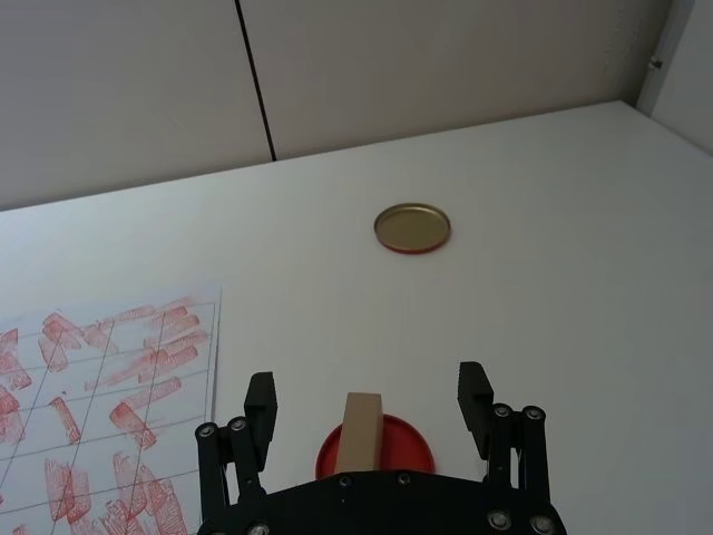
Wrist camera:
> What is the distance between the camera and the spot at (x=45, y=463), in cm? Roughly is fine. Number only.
26
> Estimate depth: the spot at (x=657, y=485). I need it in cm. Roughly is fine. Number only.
23
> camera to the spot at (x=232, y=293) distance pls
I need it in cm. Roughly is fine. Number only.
35
